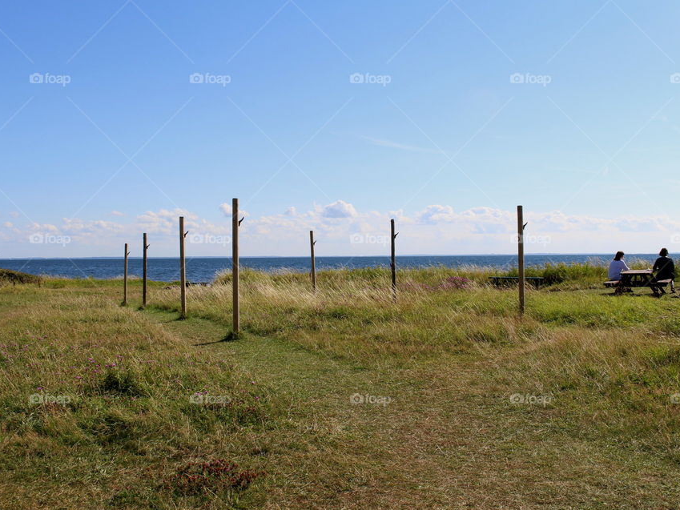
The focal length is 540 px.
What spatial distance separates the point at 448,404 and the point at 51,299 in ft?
53.9

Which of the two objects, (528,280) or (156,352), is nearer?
(156,352)

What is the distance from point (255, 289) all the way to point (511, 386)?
13245mm

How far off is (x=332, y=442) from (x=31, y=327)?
8816 millimetres

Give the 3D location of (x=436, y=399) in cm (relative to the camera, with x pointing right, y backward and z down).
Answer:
(112, -620, 167)

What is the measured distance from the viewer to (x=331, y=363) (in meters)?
8.35

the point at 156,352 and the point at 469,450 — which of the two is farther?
the point at 156,352

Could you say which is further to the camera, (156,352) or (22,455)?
(156,352)

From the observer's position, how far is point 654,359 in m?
6.78

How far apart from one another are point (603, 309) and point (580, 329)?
1.98 metres

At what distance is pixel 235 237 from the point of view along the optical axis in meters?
11.3

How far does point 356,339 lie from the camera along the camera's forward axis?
979 centimetres

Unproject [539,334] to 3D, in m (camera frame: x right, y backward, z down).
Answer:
(3.35, -8.97, 1.34)

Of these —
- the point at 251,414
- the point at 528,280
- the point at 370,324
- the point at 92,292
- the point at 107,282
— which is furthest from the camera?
the point at 107,282

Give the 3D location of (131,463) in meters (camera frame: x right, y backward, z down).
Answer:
(-1.67, -4.39, 1.69)

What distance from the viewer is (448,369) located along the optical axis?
7554 millimetres

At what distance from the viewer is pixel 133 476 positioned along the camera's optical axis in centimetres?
414

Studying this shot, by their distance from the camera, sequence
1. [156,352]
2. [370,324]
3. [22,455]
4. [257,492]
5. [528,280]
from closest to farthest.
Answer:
[257,492]
[22,455]
[156,352]
[370,324]
[528,280]

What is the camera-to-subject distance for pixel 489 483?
3943mm

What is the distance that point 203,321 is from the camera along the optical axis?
13734mm

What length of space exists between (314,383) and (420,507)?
358cm

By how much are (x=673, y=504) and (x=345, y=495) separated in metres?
2.19

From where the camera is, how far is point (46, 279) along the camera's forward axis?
3323 centimetres
